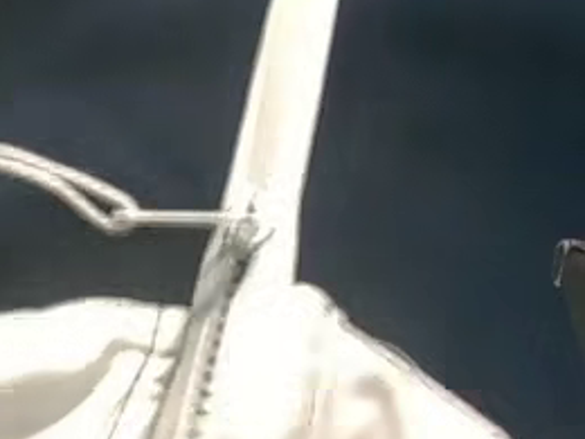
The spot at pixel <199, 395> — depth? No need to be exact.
14 cm
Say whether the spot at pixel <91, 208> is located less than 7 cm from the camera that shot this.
no
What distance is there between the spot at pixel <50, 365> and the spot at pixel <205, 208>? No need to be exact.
4 cm
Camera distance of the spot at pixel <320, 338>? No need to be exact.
14 cm
